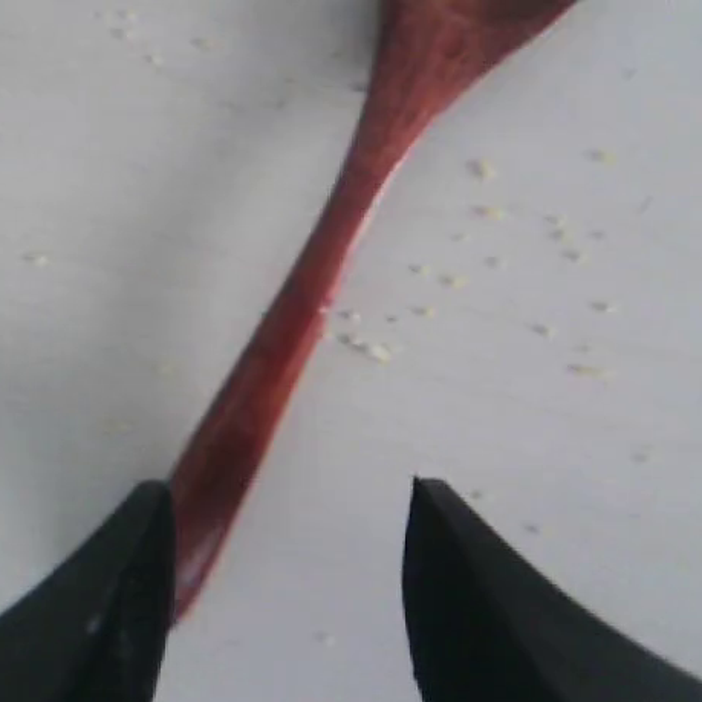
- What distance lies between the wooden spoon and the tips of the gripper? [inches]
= 3.6
